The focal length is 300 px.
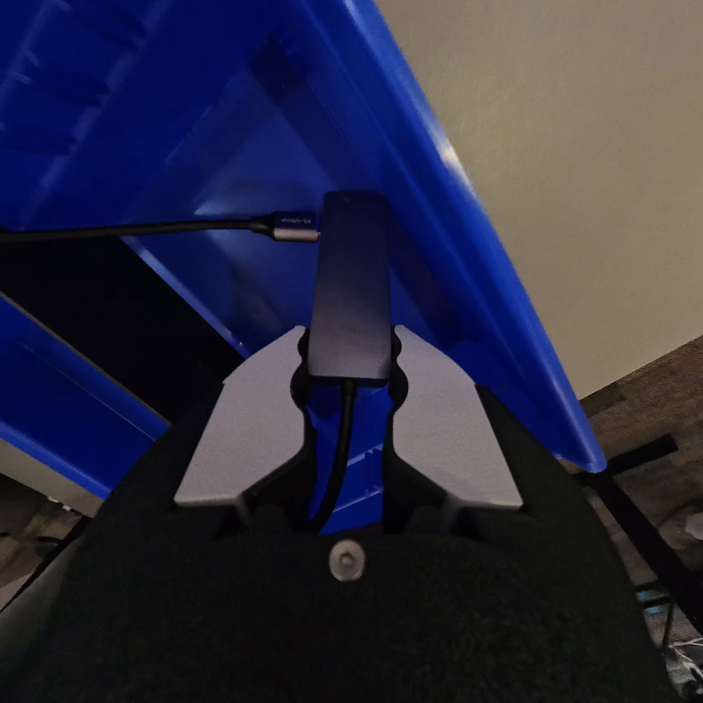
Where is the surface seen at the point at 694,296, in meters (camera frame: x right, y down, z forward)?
(0.200, -0.032, 0.176)

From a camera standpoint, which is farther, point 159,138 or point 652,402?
point 652,402

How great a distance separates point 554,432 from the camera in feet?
0.384

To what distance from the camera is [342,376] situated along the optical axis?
0.111m

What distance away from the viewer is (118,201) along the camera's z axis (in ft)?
0.520

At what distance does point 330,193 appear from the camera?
148 mm

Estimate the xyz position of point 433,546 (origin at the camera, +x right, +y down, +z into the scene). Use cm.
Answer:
(1.4, 3.3, 5.1)

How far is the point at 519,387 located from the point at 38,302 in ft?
0.664

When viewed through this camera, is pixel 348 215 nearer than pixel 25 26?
No

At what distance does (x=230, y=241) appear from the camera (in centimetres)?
17.5

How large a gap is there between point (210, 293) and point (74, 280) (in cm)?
6.7

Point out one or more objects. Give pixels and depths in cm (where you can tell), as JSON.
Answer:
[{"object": "blue bin", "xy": [438, 211]}, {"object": "braided USB cable", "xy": [148, 228]}, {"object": "silver-collared plug", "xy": [289, 228], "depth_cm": 15.0}, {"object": "slim grey USB hub", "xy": [351, 289], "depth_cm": 12.8}]

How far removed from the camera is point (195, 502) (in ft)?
0.201

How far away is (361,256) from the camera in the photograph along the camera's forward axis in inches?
5.31

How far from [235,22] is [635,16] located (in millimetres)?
162

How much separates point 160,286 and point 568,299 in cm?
24.2

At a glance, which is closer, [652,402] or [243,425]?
[243,425]

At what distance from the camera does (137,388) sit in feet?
0.433
